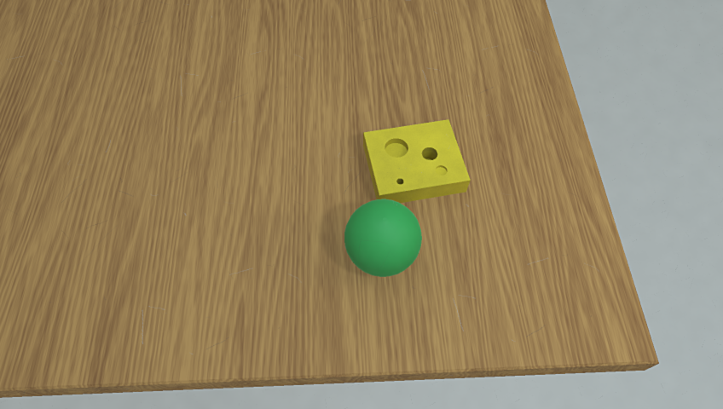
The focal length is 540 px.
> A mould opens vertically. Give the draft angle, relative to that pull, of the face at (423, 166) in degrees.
90°
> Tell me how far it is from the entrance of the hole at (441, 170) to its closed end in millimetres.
3 millimeters
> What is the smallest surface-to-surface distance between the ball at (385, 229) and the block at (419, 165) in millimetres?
18 millimeters
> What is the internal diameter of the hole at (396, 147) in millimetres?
23 millimeters
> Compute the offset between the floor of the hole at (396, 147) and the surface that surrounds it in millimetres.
8 millimeters
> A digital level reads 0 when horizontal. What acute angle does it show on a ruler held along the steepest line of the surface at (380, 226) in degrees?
11°
